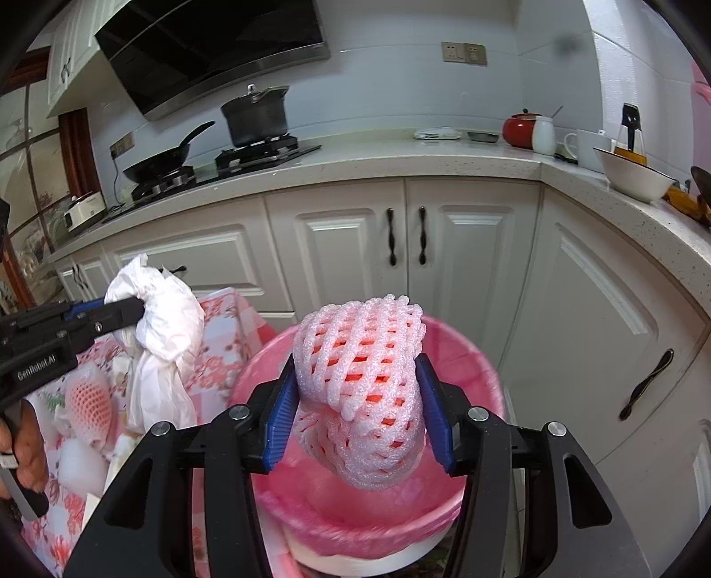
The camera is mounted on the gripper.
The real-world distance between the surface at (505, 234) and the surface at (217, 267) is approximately 704 millimetres.
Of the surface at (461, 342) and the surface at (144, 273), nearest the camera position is the surface at (144, 273).
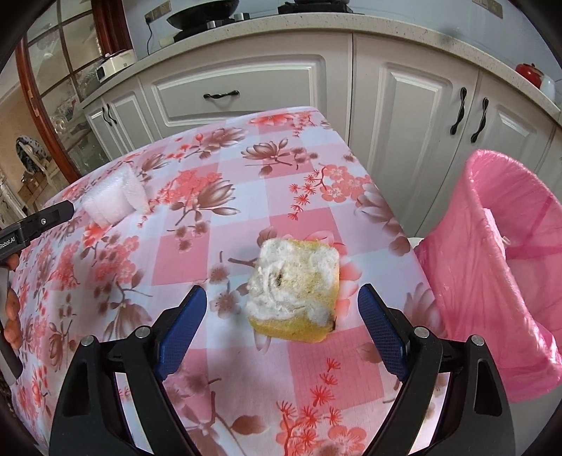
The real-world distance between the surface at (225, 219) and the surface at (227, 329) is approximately 105 millimetres.
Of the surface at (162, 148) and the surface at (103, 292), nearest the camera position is the surface at (103, 292).
